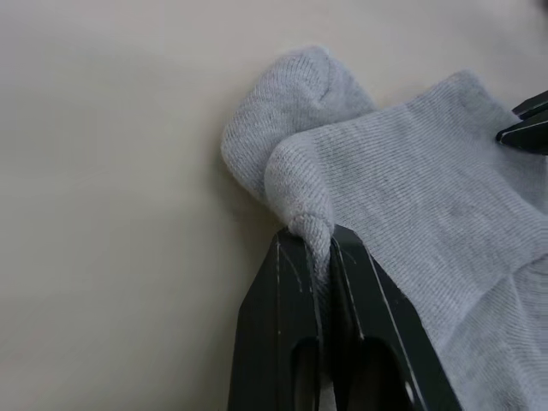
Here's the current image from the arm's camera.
[INFO] estimated depth of point 480,89: 143 millimetres.
[INFO] sensor-to-point 517,163 distance: 141 millimetres.
[INFO] straight-line distance point 485,249 to point 196,299: 94 millimetres.
